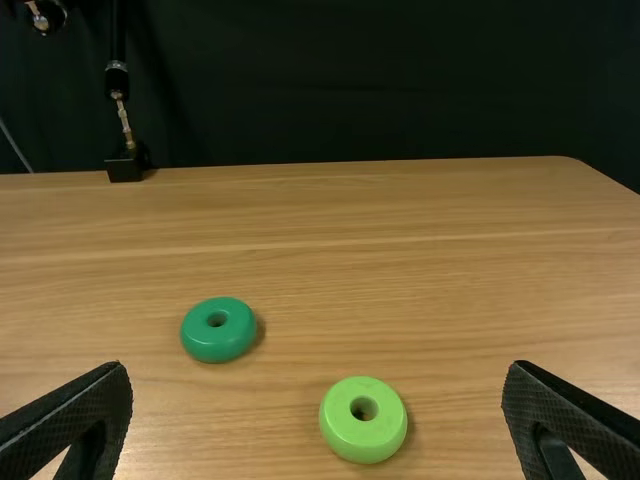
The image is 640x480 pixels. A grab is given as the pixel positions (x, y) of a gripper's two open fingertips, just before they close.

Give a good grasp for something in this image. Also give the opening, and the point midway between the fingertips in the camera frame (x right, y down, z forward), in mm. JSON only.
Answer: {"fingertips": [[168, 348], [269, 323]], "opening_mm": 79, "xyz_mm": [-74, 74, 306]}

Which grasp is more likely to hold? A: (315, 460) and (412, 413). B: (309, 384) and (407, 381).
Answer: A

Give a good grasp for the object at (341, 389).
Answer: [[303, 417], [423, 437]]

